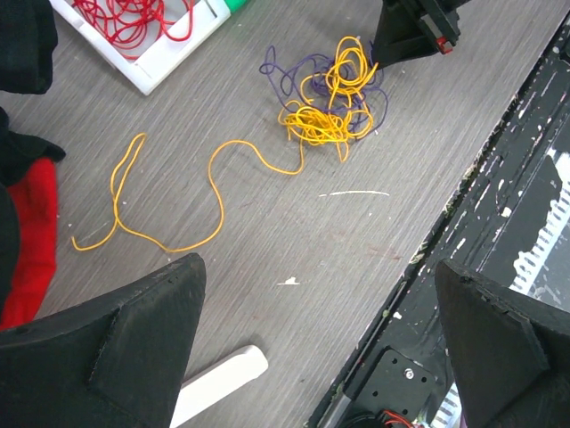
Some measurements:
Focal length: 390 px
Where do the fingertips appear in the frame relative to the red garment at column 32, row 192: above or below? Below
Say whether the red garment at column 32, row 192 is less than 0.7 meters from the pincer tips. Yes
